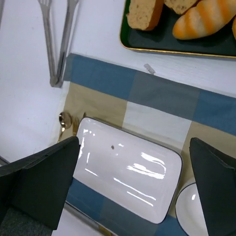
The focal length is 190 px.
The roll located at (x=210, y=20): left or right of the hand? right
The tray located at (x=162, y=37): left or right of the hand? right
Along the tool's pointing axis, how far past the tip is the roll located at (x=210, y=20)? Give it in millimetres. 239mm
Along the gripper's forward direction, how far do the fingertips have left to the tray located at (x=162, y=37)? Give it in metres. 0.296m
